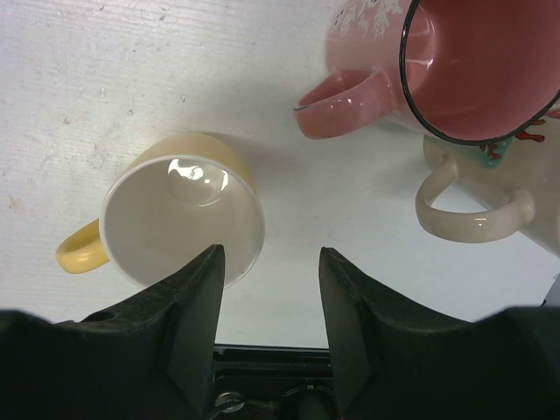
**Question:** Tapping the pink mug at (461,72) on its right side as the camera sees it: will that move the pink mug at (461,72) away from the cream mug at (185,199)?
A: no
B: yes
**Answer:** A

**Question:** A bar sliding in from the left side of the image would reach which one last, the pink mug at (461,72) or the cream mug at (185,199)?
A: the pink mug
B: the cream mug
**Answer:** A

